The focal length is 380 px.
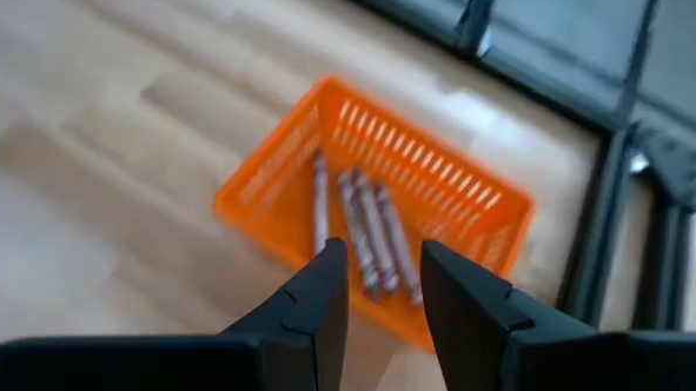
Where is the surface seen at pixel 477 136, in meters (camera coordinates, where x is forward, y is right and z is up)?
(0.309, 0.106, 0.049)

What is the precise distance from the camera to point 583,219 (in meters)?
0.286

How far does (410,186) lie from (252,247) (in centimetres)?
11.6

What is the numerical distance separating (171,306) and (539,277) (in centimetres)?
24.4

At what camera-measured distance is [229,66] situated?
30.0 centimetres

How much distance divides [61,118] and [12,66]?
0.191 feet

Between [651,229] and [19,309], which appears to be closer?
[19,309]

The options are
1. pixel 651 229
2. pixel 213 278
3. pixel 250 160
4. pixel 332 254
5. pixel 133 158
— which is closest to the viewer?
pixel 332 254

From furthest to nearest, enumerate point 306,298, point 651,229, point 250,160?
point 651,229 > point 250,160 > point 306,298

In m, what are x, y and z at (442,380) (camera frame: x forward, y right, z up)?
(0.231, 0.057, -0.113)

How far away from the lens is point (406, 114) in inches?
12.09

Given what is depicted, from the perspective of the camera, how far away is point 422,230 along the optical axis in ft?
0.882

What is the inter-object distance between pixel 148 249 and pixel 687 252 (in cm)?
37.2

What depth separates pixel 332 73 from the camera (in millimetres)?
312

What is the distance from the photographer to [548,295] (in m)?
0.264

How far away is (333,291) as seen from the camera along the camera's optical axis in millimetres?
73

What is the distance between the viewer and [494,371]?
6.3 cm

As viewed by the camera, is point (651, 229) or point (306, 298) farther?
point (651, 229)

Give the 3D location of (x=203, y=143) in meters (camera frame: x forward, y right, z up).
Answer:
(0.270, -0.102, 0.037)

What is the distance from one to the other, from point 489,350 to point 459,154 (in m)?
0.180

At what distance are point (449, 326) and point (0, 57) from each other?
13.93 inches

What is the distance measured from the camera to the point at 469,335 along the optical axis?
72 mm

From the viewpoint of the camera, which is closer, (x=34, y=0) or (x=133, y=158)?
(x=133, y=158)
